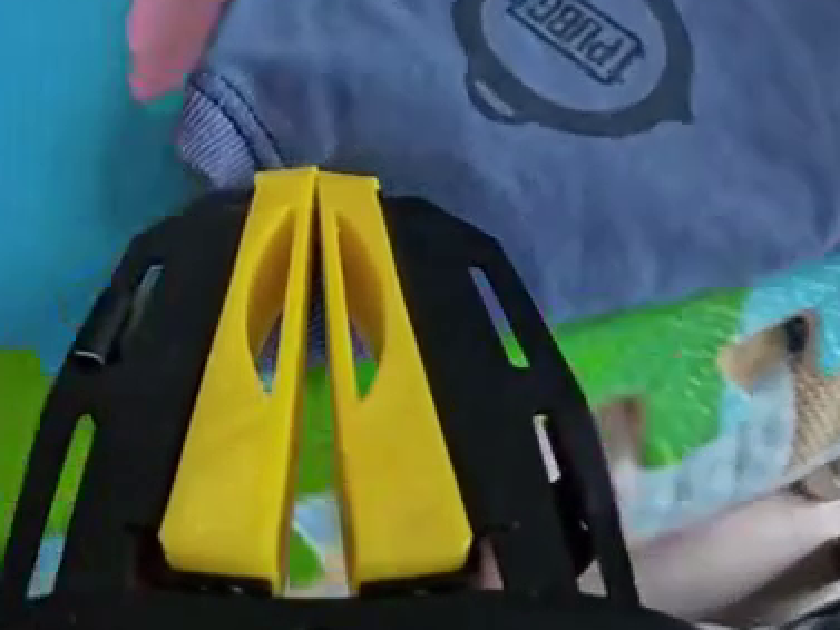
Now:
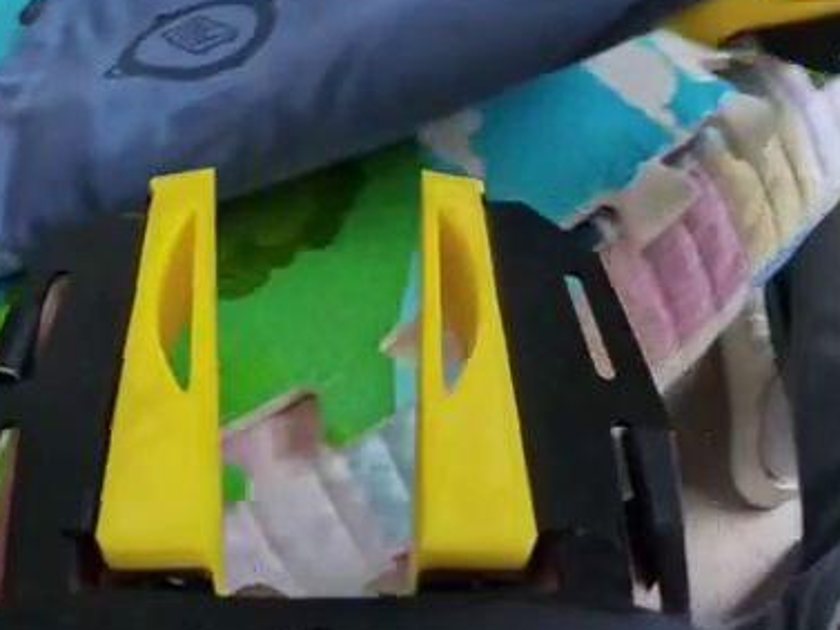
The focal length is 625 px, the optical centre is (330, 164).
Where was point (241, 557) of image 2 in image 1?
hidden
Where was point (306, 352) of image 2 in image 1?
[637, 350]
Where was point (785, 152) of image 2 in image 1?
out of view
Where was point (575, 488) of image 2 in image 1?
on the gripper
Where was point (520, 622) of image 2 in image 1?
on the gripper
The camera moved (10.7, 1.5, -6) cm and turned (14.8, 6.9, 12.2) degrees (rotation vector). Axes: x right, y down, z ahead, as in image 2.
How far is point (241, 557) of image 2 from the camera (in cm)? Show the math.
Same point in image 1: hidden, so can't triangulate
Depth: about 21.5 cm
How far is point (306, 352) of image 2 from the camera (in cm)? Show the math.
Same point in image 1: (637, 350)
Lens distortion: too large to triangulate
Depth: about 24.4 cm
